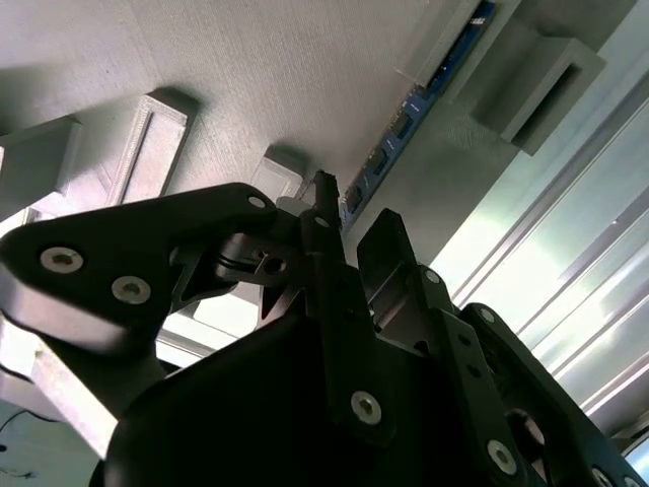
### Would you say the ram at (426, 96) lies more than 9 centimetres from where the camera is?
yes

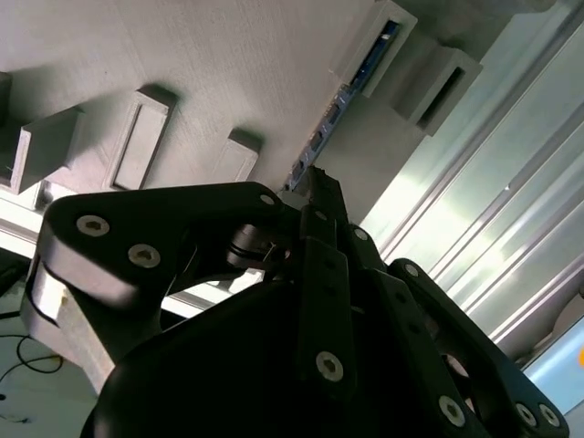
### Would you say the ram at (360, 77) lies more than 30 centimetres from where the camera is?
no

